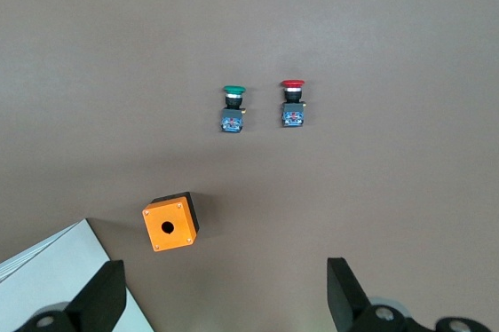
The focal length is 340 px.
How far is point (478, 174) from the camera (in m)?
0.615
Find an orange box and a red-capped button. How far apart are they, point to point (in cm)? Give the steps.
Orange box: pixel (170, 220), depth: about 58.8 cm
Red-capped button: pixel (291, 83), depth: about 57.9 cm
Offset in the image plane: about 31.2 cm
Depth offset = 58.8 - 57.9 = 0.9 cm
Total distance = sqrt(offset in the image plane^2 + depth offset^2) = sqrt(31.2^2 + 0.9^2) = 31.2 cm
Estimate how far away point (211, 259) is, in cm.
66.3
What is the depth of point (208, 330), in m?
0.688
